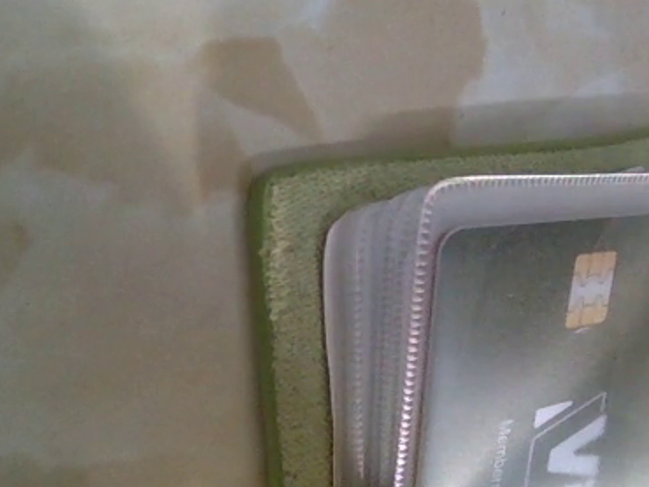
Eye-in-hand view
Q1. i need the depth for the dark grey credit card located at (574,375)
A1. The dark grey credit card located at (574,375) sits 9.8 cm from the camera.

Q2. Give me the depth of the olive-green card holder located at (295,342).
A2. Seen from the camera, the olive-green card holder located at (295,342) lies at a depth of 8.1 cm.

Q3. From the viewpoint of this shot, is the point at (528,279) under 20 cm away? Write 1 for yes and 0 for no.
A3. 1

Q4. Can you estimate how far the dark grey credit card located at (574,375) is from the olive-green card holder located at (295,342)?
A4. The actual distance between the olive-green card holder located at (295,342) and the dark grey credit card located at (574,375) is close to 4.4 cm.

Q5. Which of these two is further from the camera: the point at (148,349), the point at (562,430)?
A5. Of the point at (148,349) and the point at (562,430), the more distant from the viewpoint is the point at (562,430).

